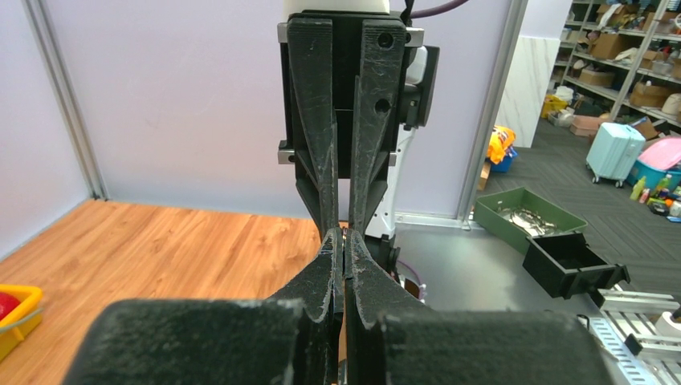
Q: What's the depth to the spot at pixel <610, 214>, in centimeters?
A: Depth: 272.4 cm.
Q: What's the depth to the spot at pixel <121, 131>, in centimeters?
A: Depth: 89.6 cm.
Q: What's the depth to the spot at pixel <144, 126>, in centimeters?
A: Depth: 88.5 cm.
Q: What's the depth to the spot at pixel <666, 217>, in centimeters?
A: Depth: 275.0 cm.
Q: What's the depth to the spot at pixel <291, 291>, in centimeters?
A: Depth: 8.3 cm.
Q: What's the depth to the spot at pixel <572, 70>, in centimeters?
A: Depth: 553.2 cm.
